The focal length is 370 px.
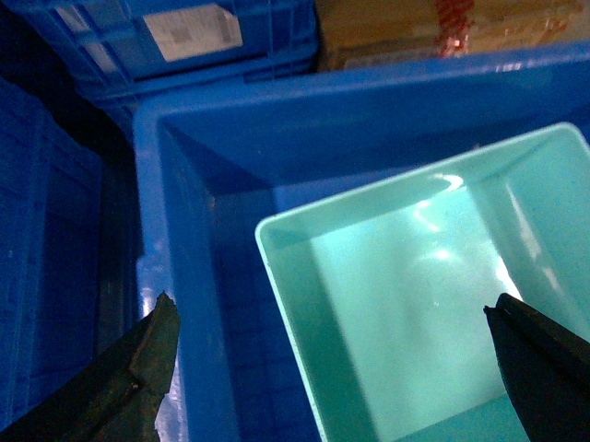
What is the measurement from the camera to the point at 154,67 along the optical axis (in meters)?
0.446

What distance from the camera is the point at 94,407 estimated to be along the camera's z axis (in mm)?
65

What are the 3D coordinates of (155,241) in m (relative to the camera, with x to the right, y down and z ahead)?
(-0.093, 0.008, 0.235)

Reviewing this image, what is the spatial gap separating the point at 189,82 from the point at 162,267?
324mm

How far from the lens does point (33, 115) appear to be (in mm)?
450

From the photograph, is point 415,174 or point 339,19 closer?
point 415,174

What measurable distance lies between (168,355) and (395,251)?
353 mm

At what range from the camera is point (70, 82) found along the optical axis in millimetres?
481

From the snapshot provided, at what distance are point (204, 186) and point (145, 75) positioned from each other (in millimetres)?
196

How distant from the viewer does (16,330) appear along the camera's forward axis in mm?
375

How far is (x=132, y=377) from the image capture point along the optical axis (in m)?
0.075

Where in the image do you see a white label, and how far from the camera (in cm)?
(192, 30), 40.8 cm

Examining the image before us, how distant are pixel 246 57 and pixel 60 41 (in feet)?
0.660

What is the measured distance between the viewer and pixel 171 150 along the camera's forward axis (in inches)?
10.96

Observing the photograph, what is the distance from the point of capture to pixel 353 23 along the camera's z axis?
48.0 cm

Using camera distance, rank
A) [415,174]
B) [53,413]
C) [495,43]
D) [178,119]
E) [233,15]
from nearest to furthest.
[53,413] → [178,119] → [415,174] → [233,15] → [495,43]

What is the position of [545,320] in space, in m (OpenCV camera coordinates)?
(0.056, 0.021, 0.086)
